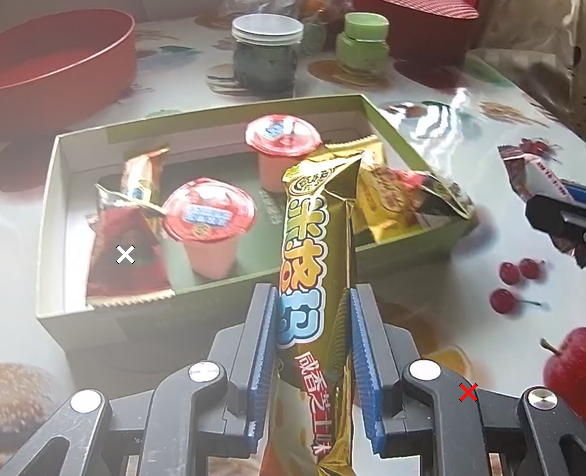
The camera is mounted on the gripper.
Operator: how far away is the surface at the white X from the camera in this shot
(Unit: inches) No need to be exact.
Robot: 6 in
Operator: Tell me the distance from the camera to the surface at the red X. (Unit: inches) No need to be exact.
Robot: 3 in
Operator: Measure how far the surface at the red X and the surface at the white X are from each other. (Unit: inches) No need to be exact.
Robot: 6 in
